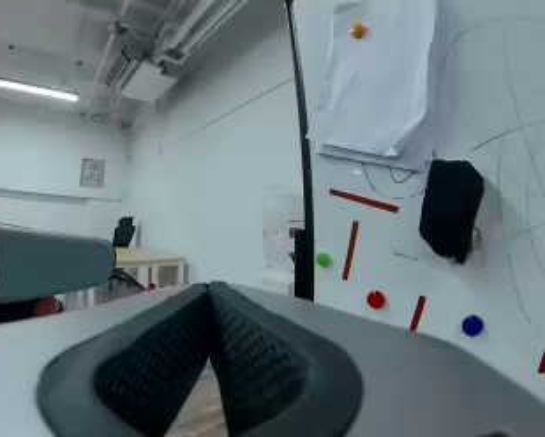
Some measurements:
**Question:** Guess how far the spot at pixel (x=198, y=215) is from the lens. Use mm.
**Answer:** 2708 millimetres

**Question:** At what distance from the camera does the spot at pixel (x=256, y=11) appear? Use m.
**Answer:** 2.029 metres

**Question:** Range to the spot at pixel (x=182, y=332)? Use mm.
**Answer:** 90 millimetres

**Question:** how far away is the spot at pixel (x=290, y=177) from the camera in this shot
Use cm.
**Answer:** 187.7 centimetres

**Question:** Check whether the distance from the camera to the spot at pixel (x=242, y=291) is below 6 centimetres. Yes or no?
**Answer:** No

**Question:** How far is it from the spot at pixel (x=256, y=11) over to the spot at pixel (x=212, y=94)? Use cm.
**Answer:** 98.6 centimetres

